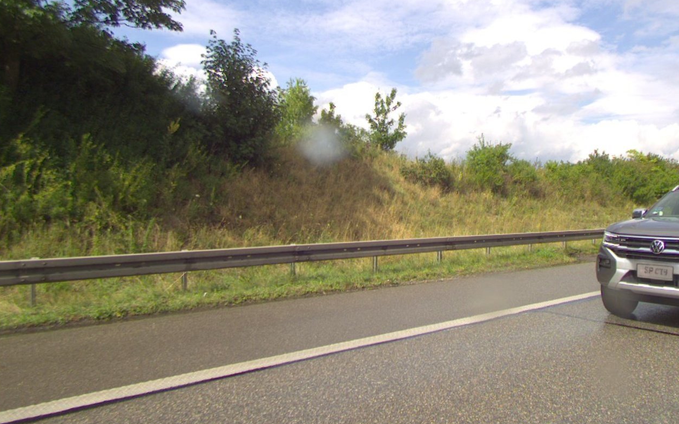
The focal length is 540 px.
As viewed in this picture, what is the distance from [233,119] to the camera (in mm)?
14926

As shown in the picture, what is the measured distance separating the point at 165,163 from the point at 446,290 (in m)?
8.24

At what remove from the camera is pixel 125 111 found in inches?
558

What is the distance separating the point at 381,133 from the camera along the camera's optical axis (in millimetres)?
26078

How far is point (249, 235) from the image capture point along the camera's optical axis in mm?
12721

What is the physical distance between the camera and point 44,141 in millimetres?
11947

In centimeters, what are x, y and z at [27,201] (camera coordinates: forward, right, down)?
(1051, -578, -19)

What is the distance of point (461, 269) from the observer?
38.1 feet

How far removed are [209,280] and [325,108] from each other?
14170 millimetres

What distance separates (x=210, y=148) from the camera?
1523cm

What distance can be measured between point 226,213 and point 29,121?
4475 mm

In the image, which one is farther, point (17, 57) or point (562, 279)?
point (17, 57)

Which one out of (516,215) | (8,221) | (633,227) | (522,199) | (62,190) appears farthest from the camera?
(522,199)

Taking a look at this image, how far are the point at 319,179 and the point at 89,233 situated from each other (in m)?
7.77

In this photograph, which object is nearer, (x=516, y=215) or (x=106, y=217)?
(x=106, y=217)

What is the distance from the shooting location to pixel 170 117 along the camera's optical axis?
14.9 m

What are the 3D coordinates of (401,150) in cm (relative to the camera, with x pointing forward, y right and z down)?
(2524, 299, -281)

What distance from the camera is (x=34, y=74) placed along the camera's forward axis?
13444mm

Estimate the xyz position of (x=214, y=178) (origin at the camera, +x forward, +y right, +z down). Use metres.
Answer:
(13.79, -3.12, -0.81)

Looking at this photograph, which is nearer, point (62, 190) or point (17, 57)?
point (62, 190)

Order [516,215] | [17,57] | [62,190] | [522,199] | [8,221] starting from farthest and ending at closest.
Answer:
[522,199], [516,215], [17,57], [62,190], [8,221]

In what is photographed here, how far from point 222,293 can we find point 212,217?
5.01 meters

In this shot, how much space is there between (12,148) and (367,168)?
479 inches
